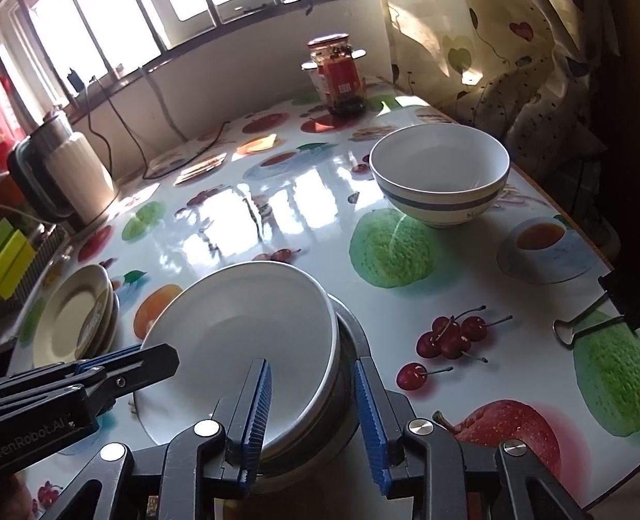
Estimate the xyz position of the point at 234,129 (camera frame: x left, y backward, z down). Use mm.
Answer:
(172, -597, -272)

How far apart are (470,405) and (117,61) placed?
889 mm

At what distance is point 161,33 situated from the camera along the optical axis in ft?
1.73

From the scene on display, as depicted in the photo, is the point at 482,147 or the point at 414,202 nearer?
the point at 414,202

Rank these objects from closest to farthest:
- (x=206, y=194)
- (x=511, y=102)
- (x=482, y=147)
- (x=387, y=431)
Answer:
(x=387, y=431) < (x=482, y=147) < (x=206, y=194) < (x=511, y=102)

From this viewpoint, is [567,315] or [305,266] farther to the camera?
[305,266]

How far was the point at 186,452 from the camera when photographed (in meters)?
0.06

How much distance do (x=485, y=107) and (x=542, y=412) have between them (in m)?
0.53

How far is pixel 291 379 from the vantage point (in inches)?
5.63

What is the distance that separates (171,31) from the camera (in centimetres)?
55.6

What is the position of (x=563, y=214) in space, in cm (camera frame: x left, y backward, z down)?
(-22.1, -22.4, -4.7)

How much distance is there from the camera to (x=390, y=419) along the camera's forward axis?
0.257ft

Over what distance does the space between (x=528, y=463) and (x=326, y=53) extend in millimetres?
495

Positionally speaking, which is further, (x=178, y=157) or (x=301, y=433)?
(x=178, y=157)

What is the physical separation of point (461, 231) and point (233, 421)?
0.23 meters

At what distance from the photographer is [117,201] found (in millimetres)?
530

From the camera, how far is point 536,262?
0.656 feet

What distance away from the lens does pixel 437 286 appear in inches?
8.41

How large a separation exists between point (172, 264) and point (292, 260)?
14.6 cm

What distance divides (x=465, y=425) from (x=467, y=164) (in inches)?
7.97

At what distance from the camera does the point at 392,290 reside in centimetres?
22.2

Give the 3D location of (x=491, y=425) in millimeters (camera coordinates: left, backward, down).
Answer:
(-96, -138, 88)

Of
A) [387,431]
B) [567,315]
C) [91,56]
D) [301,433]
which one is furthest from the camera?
[91,56]
